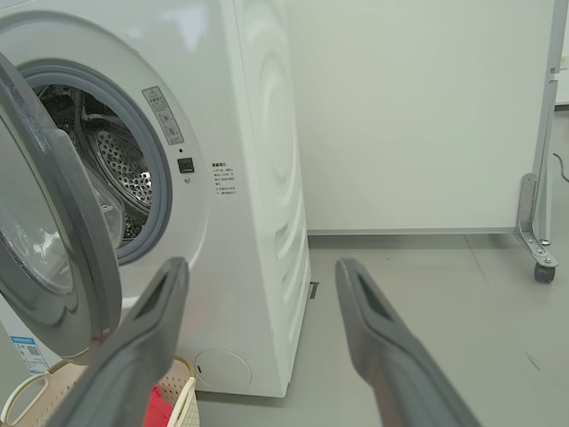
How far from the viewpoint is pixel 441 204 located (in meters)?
1.06

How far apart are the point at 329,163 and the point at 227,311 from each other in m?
0.59

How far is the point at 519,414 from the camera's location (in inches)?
23.50

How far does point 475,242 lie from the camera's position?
45.64 inches

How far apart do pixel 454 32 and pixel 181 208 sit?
2.245ft

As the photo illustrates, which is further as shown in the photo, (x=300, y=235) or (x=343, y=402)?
(x=300, y=235)

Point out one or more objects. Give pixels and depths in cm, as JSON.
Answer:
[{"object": "washing machine", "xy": [255, 150], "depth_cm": 53.5}, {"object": "steel drum", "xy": [117, 165], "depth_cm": 58.0}]

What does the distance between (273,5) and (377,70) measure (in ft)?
1.34

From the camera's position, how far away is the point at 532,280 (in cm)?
93.9

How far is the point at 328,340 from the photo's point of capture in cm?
81.8

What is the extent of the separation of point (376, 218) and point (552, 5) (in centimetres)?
56.8

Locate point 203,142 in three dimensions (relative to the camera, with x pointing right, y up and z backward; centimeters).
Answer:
(-10.6, 9.1, -49.8)

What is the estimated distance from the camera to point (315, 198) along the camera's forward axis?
111.0 centimetres

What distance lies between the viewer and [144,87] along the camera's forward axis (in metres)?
0.49

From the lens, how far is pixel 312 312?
926 millimetres

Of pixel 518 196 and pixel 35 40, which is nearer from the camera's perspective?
pixel 35 40

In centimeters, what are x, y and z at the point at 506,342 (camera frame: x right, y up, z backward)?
(43.6, -25.4, -75.6)

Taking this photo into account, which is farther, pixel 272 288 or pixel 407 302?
pixel 407 302
